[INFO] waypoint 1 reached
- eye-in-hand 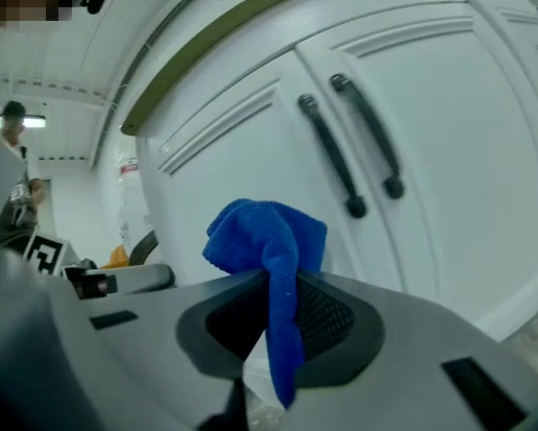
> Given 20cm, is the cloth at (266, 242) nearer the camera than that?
Yes.
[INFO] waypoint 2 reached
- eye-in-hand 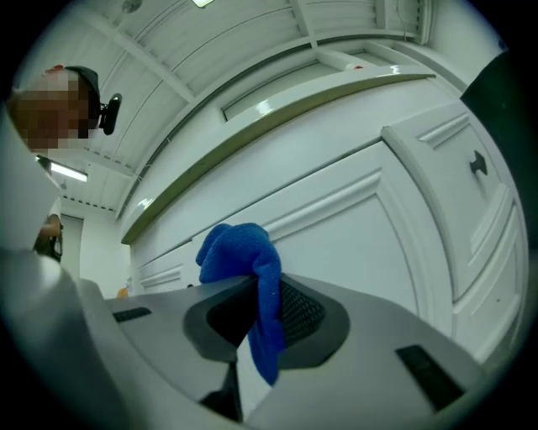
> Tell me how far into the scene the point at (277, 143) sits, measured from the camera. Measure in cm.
The image puts the point at (277, 143) at a depth of 16.1cm.
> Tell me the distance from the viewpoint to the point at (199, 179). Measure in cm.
The range from the camera to the point at (199, 179) is 20.1cm.
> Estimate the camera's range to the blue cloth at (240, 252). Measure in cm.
From the lens, the blue cloth at (240, 252) is about 9.8cm away.
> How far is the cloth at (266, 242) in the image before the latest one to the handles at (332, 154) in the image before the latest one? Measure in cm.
Going straight from the cloth at (266, 242) in the image before the latest one to the handles at (332, 154) in the image before the latest one covers 9.7cm.
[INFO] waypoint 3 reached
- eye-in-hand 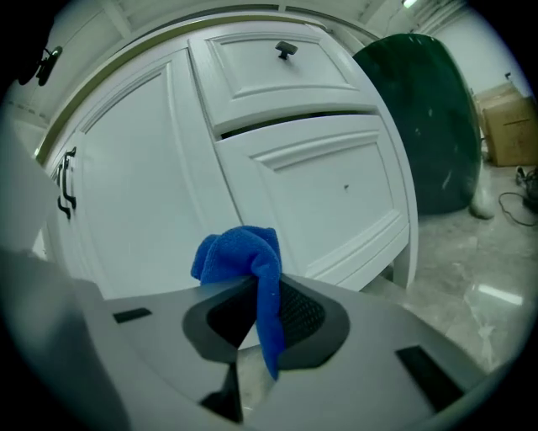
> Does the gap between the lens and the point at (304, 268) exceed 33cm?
No.
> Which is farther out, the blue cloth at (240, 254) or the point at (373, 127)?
Out of the blue cloth at (240, 254) and the point at (373, 127), the one further from the camera is the point at (373, 127).
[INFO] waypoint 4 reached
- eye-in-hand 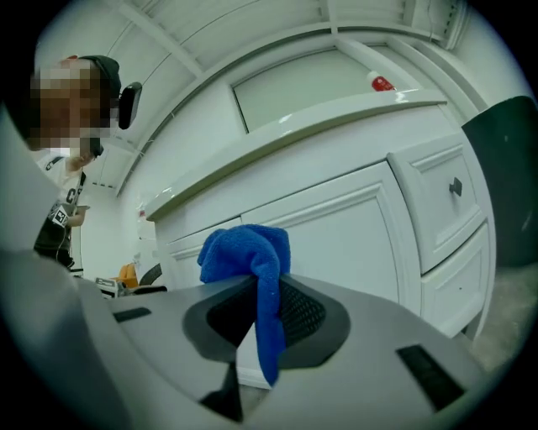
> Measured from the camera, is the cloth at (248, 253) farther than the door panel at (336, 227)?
No.
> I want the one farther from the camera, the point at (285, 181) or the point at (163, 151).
Seen from the camera, of the point at (285, 181) and the point at (163, 151) the further one is the point at (163, 151).
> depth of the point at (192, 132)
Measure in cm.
Along the camera's viewing axis, the point at (192, 132) is 116.5cm out.
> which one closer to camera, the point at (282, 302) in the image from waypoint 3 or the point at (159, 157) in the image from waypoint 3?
Out of the point at (282, 302) in the image from waypoint 3 and the point at (159, 157) in the image from waypoint 3, closest to the camera is the point at (282, 302) in the image from waypoint 3.
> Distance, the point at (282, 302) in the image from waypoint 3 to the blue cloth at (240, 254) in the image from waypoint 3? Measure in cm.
The segment joining the point at (282, 302) in the image from waypoint 3 and the blue cloth at (240, 254) in the image from waypoint 3 has a length of 5.4cm.
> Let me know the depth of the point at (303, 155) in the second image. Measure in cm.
From the lens, the point at (303, 155) in the second image is about 14.4cm away.
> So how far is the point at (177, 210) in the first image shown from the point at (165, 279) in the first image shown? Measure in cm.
The estimated distance from the point at (165, 279) in the first image shown to the point at (177, 210) in the first image shown is 10.8cm.
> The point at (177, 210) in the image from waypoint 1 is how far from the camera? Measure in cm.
The point at (177, 210) in the image from waypoint 1 sits 23.5cm from the camera.
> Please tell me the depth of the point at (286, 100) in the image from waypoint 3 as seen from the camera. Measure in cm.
The estimated depth of the point at (286, 100) in the image from waypoint 3 from the camera is 13.6cm.
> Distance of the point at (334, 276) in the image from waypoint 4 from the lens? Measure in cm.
Along the camera's viewing axis, the point at (334, 276) in the image from waypoint 4 is 18.6cm out.
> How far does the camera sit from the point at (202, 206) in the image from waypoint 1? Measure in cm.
The point at (202, 206) in the image from waypoint 1 appears at a camera distance of 21.3cm.
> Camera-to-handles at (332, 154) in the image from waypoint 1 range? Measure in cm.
The camera is separated from the handles at (332, 154) in the image from waypoint 1 by 12.8cm.
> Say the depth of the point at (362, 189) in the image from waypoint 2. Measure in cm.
The distance between the lens and the point at (362, 189) in the image from waypoint 2 is 11.3cm.
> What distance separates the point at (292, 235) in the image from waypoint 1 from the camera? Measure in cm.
The distance from the camera to the point at (292, 235) in the image from waypoint 1 comes out to 10.8cm.
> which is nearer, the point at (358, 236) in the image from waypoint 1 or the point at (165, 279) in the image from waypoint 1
Of the point at (358, 236) in the image from waypoint 1 and the point at (165, 279) in the image from waypoint 1, the shallower in depth is the point at (358, 236) in the image from waypoint 1.
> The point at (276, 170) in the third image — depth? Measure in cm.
The z-distance from the camera to the point at (276, 170) in the third image is 14.3cm.
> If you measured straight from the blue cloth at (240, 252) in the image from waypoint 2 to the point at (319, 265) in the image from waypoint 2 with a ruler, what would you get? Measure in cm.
The distance of the blue cloth at (240, 252) in the image from waypoint 2 from the point at (319, 265) in the image from waypoint 2 is about 7.9cm.
